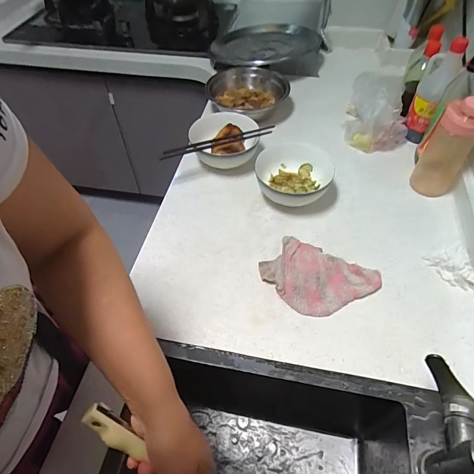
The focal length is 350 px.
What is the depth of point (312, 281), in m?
0.565
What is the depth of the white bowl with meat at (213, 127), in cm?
76.3
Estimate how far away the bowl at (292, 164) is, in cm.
69.5
